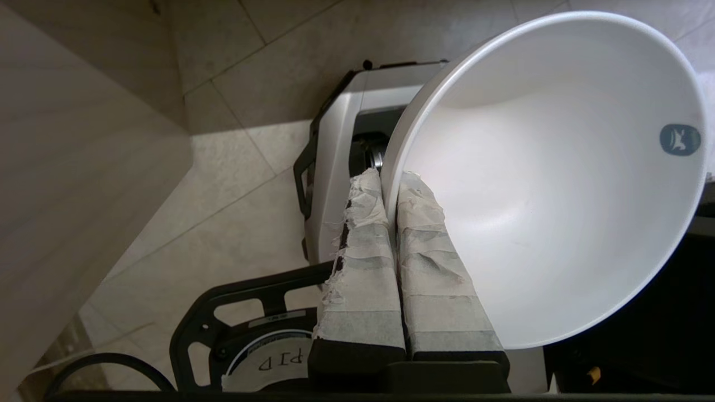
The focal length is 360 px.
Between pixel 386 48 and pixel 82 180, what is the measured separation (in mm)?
860

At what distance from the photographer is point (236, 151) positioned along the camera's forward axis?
1.07 meters

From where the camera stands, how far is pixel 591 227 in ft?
0.43

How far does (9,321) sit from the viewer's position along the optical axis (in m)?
0.32

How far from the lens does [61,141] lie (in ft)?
1.39

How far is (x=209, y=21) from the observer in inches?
37.18

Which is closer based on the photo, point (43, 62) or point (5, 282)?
point (5, 282)

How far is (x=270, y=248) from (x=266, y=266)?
6.9 centimetres

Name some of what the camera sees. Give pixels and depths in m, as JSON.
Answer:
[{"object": "small glossy white dish", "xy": [547, 183], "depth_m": 0.133}]

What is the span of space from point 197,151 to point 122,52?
0.47 m

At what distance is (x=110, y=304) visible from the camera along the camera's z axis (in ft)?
3.77

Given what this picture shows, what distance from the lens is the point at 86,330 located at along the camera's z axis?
3.811ft

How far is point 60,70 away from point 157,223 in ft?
2.41

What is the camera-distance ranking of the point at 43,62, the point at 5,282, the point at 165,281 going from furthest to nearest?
the point at 165,281 → the point at 43,62 → the point at 5,282

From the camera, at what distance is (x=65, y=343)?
1.13m

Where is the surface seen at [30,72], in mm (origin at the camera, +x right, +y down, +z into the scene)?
(-352, -145, 383)

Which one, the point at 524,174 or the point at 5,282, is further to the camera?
the point at 5,282

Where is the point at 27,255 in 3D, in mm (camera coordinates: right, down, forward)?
(-325, 48, 351)
